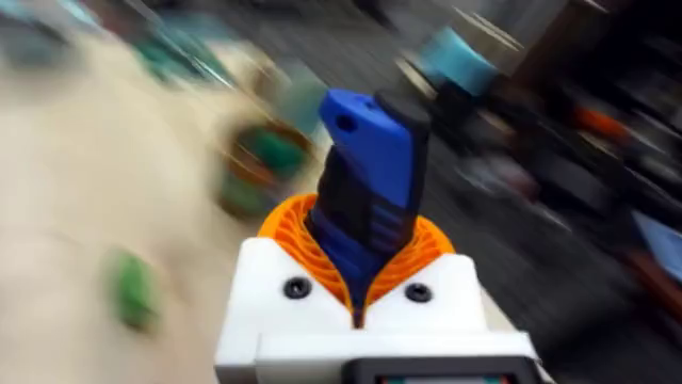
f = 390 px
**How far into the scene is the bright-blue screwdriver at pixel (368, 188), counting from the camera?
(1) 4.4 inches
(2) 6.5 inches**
2

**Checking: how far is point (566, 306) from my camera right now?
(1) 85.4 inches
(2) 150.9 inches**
1

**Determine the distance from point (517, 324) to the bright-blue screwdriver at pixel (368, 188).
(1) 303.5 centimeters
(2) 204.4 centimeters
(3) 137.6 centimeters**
2

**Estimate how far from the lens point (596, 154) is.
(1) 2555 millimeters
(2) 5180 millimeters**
1

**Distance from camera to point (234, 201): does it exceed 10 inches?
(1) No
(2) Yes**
2

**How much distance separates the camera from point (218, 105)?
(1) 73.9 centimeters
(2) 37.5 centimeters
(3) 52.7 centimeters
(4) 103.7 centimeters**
1

